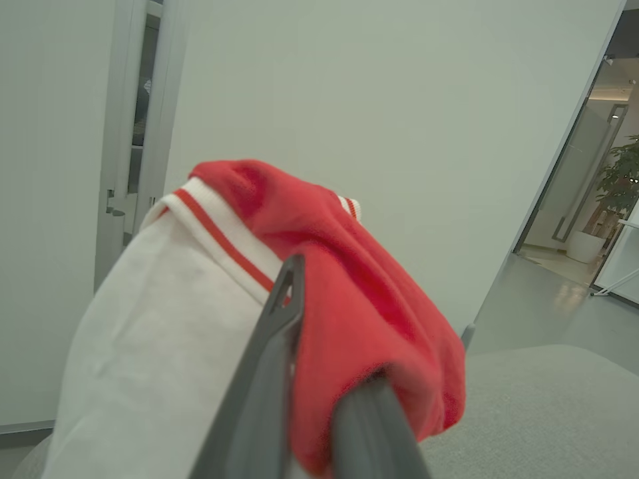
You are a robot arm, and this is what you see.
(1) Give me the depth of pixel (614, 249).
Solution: 289.5 cm
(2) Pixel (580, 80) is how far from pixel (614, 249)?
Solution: 283.2 cm
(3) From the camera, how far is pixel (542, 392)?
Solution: 52.0 cm
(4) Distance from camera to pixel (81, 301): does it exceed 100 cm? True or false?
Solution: False
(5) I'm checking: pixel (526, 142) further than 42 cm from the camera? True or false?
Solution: True
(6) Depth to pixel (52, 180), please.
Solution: 41.2 cm
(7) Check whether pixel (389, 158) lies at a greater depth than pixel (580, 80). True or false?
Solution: False
